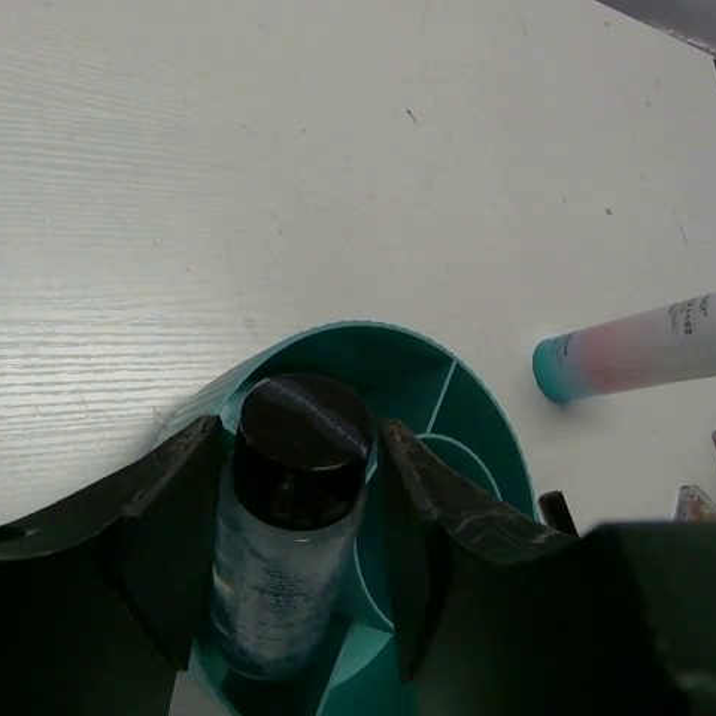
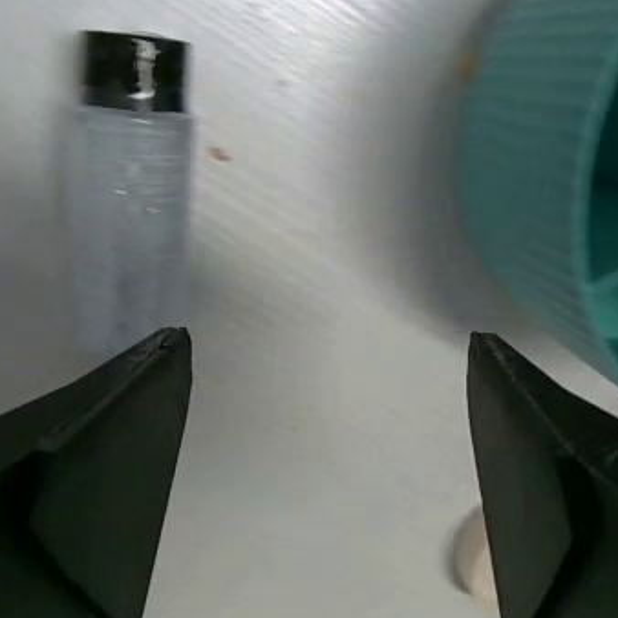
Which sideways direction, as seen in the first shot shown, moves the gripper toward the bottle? right
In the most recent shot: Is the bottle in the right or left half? left
